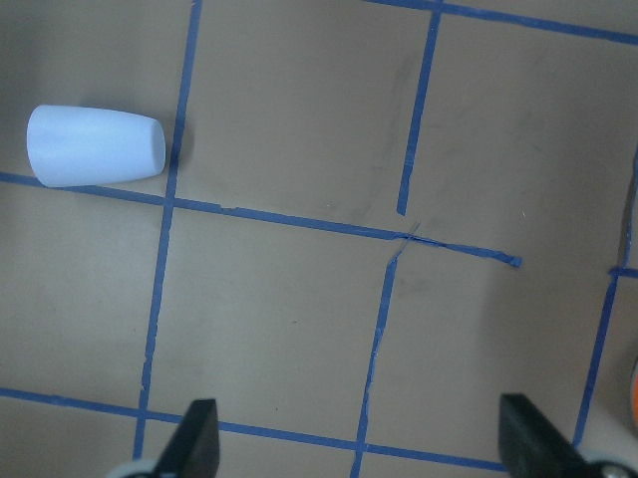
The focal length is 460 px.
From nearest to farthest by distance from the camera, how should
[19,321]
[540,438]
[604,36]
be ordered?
[540,438]
[604,36]
[19,321]

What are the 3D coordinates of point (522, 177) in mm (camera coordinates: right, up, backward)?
(213, 66, -486)

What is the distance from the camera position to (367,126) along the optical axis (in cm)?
48.4

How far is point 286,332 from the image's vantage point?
50.3cm

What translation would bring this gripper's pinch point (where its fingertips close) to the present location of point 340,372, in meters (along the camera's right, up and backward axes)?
(0.010, -0.087, -0.345)

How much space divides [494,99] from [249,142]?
0.259 m

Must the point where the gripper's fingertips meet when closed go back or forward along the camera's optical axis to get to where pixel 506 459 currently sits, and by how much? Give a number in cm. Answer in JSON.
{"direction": "back", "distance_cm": 2.1}

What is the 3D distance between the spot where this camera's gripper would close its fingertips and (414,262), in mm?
347

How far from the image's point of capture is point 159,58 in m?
0.480

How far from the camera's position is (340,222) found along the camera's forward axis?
0.492 metres

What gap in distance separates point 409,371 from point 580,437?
0.672 ft

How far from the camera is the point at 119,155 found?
1.405 feet

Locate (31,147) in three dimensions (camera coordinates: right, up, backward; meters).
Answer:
(-0.259, 0.083, -0.413)

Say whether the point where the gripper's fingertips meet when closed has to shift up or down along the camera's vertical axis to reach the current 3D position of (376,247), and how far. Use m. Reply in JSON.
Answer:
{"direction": "up", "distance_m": 0.051}

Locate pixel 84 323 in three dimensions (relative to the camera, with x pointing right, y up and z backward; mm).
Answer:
(-258, -90, -504)

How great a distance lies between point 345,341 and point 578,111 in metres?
0.344

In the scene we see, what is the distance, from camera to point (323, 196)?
490 mm

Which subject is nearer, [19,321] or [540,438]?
[540,438]

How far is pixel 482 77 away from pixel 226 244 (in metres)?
0.320

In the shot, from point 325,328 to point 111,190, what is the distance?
0.893 ft

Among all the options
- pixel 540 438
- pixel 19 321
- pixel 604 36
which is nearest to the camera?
pixel 540 438

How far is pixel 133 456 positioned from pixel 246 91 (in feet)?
1.381

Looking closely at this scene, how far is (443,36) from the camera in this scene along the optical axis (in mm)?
475

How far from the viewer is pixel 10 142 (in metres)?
0.490

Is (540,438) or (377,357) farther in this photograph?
(377,357)

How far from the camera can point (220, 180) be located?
1.608 feet
